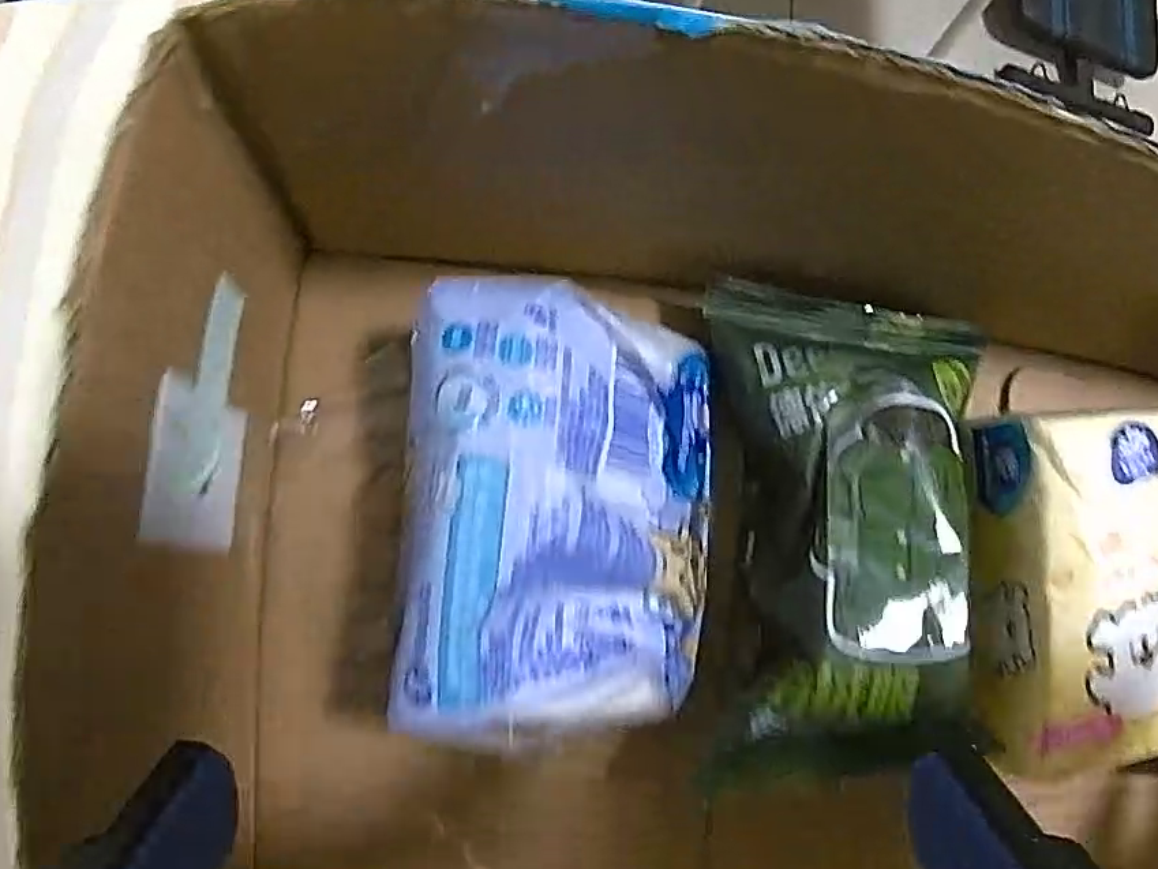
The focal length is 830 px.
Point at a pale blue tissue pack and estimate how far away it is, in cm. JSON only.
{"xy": [550, 520], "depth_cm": 16.5}
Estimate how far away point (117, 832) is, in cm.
8.0
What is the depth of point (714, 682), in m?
0.209
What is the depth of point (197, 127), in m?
0.121
